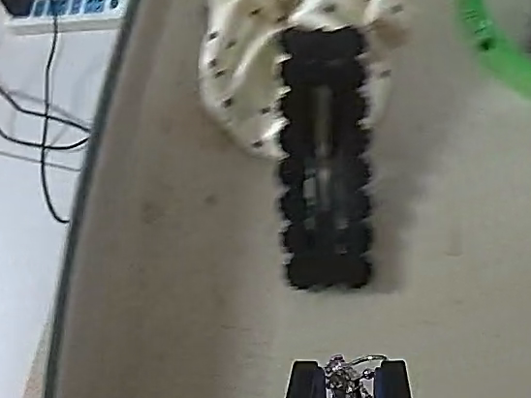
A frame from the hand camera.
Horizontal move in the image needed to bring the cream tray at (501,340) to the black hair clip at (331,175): left.
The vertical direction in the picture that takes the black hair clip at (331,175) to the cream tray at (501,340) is down.
